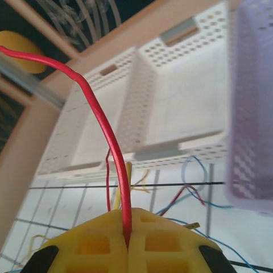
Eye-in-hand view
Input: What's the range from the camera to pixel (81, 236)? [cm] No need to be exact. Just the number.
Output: 7
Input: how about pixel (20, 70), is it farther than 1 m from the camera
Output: Nope
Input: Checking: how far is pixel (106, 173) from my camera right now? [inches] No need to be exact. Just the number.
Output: 16
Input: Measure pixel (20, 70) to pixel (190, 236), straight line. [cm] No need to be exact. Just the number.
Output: 92
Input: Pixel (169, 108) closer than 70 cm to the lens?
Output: Yep
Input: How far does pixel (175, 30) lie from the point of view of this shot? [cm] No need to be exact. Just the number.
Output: 47
